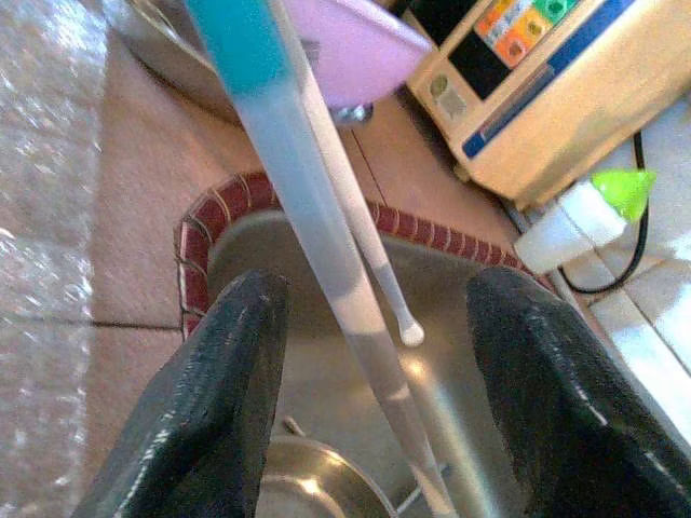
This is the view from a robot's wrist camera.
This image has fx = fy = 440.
**Compute the depth of the surface at <281, 493> in camera coordinates. (in inches)**
10.2 inches.

**Say whether the surface at <347, 290> is located less than 6 inches from the camera that shot this. Reply YES or NO.**
YES.

**How far is the surface at <354, 259> from where the picture was taken? (in inches)**
3.0 inches.

